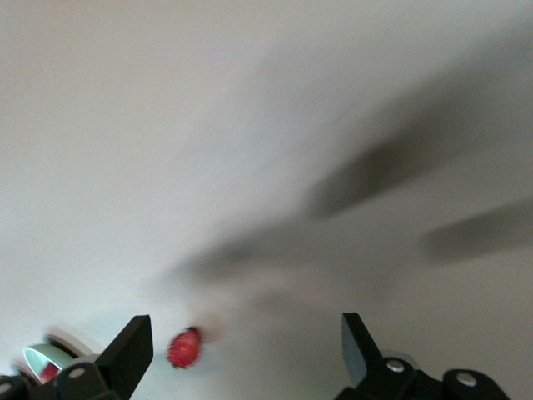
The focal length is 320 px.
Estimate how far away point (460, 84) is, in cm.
12.8
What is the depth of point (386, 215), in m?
0.168
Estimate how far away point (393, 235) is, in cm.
17.2
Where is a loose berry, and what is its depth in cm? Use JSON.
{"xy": [184, 348], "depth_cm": 30.7}
